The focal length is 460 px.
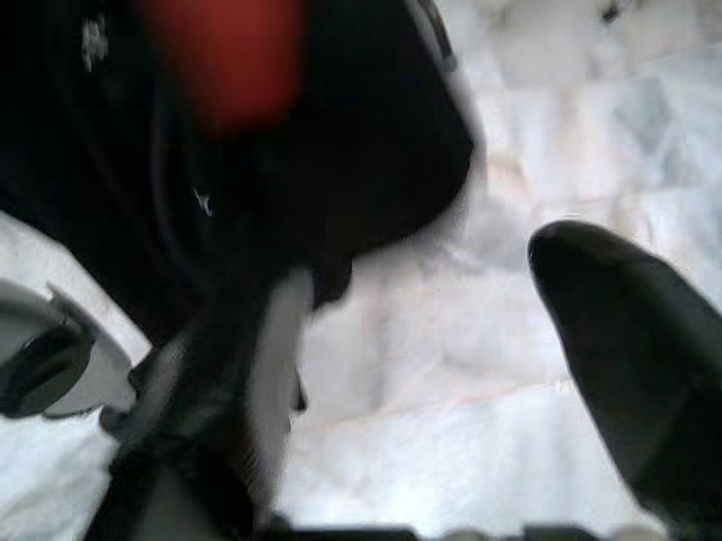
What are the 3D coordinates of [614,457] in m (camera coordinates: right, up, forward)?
(0.041, -0.031, 0.073)

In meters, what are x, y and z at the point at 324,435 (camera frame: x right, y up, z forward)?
(-0.058, -0.267, 0.714)

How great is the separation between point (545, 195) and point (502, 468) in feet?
1.719

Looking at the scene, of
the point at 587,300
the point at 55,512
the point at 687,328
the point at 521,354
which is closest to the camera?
the point at 687,328

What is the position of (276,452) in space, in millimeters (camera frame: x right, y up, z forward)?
(-13, -29, 71)

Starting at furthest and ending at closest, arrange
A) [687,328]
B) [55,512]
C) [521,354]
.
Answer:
[521,354] > [55,512] > [687,328]

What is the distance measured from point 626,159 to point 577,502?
687mm

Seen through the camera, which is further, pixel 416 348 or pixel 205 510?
pixel 416 348

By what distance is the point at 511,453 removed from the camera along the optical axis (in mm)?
724

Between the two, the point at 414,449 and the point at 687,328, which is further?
the point at 414,449

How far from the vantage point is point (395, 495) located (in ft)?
2.251

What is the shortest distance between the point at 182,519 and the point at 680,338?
71 mm

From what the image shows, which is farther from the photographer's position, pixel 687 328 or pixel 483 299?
pixel 483 299

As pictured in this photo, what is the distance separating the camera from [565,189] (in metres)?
0.924

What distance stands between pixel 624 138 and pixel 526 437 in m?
0.684

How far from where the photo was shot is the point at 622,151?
972 millimetres

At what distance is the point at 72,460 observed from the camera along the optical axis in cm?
65.2

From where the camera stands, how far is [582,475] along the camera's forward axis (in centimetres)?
71.3

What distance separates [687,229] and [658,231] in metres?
0.062

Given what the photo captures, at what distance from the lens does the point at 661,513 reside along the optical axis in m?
0.066

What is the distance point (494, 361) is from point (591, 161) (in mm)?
493

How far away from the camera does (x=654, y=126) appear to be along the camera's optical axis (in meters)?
1.006

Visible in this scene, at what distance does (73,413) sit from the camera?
0.404 m
